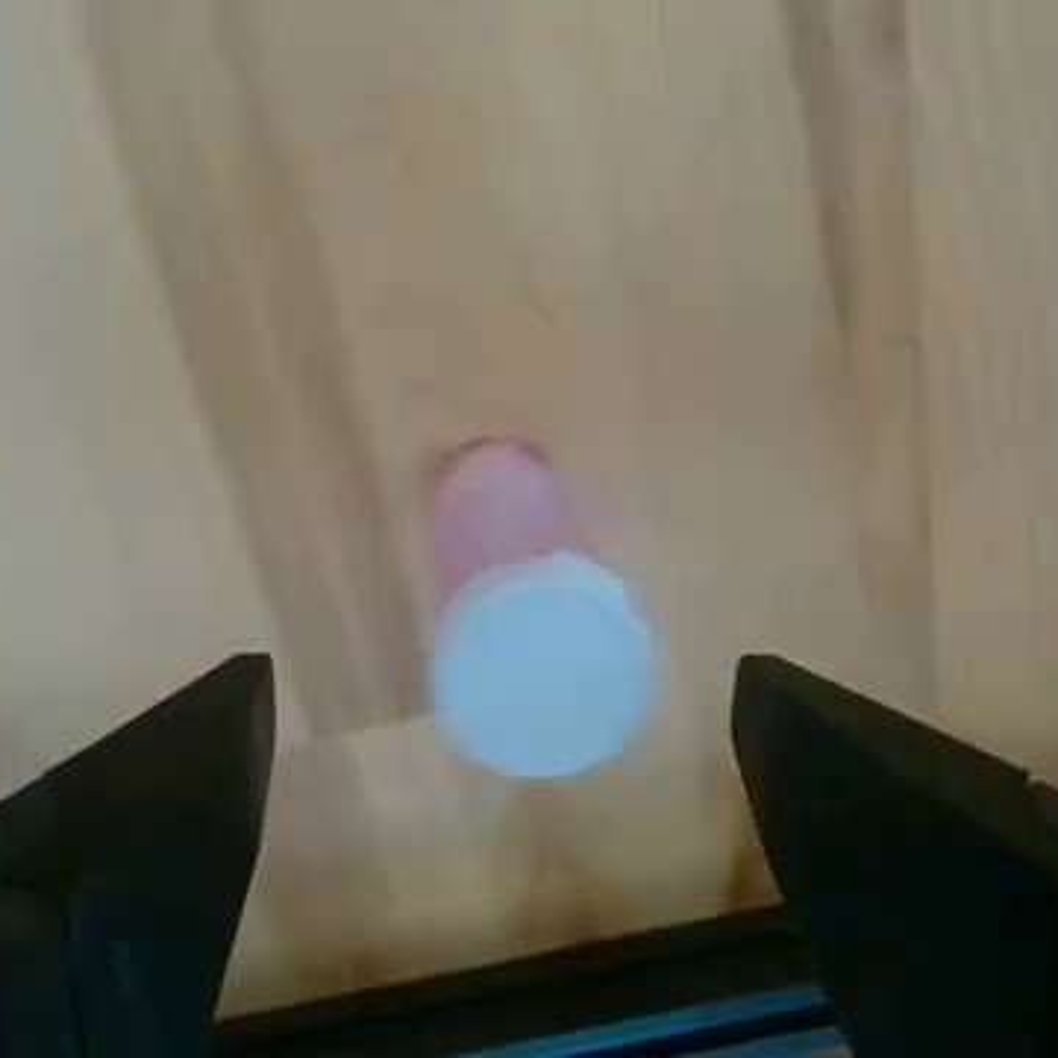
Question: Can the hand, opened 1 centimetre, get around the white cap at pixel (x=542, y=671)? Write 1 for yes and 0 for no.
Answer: 0

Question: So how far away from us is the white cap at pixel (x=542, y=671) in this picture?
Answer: 11.0 centimetres.

